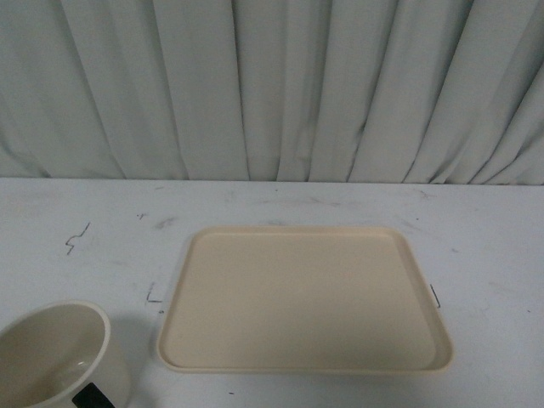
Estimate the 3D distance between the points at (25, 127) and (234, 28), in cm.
37.6
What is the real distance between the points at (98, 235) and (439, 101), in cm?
54.4
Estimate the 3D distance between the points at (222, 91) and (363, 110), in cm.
21.6
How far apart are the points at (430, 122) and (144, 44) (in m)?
0.437
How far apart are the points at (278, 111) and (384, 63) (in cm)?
16.7
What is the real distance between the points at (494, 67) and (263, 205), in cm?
38.6
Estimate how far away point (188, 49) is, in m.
0.446
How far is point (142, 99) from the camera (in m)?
0.496
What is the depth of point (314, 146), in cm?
55.1
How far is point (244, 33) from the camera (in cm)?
45.9
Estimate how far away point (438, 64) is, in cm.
47.5
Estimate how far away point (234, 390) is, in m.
0.320
